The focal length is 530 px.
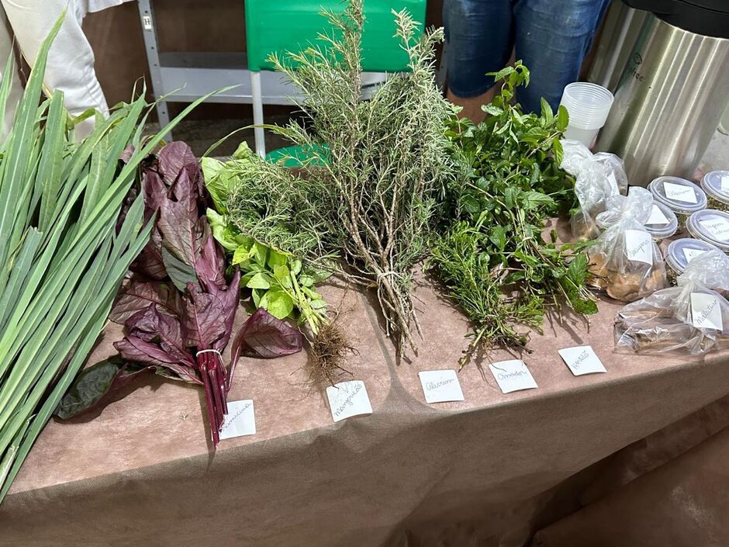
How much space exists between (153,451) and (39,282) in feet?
0.94

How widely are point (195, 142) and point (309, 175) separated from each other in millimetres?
1546

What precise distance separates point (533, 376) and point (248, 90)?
5.30 ft

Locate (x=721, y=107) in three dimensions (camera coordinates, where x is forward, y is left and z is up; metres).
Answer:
(1.16, -0.79, 0.37)

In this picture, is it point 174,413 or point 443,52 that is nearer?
point 174,413

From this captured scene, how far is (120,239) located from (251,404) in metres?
0.33

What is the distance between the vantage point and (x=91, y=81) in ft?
5.07

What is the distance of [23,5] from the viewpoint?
4.37 feet

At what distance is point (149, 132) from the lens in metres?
2.31

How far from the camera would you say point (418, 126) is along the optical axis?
2.86 ft

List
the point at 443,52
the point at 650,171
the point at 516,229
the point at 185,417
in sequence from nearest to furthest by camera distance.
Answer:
the point at 185,417 → the point at 516,229 → the point at 650,171 → the point at 443,52

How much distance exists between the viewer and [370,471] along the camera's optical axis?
3.00 feet

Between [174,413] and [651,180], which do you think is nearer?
[174,413]

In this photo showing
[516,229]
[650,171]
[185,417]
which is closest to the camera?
[185,417]

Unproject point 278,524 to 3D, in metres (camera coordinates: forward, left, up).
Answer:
(0.96, 0.16, -0.45)

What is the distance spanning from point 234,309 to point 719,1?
1089mm

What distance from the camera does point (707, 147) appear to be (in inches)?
51.0

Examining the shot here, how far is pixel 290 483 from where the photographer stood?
863 mm

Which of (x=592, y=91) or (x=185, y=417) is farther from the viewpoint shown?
(x=592, y=91)

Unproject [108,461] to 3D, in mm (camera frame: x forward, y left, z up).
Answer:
(728, 353, -259)

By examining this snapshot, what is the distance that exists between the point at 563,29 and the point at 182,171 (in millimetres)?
935

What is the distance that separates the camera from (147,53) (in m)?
1.85

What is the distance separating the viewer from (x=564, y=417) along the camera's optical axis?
3.10ft
